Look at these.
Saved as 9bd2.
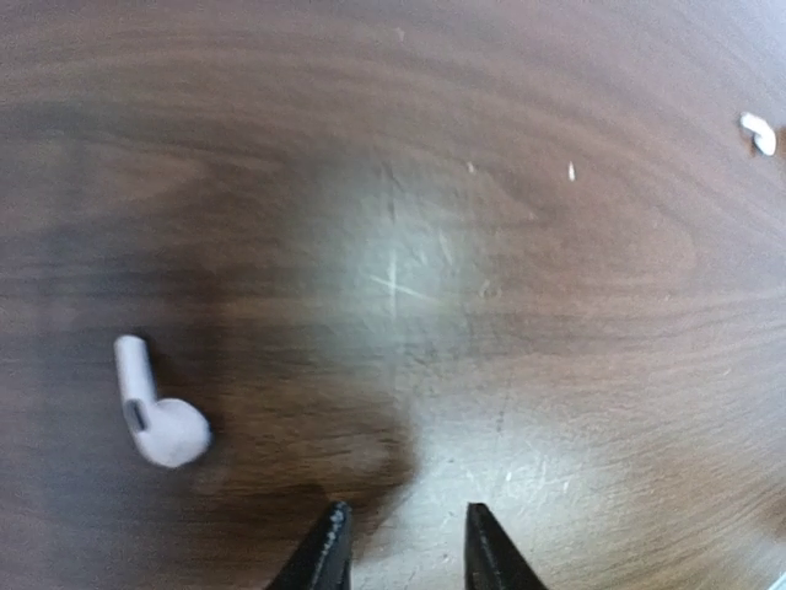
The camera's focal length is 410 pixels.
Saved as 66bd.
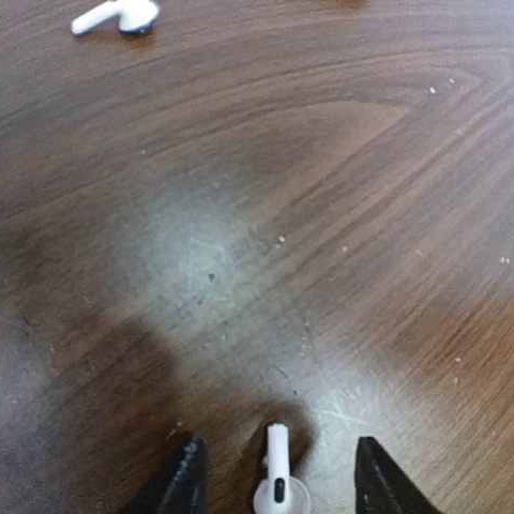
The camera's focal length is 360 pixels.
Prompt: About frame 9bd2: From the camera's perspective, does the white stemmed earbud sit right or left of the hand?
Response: left

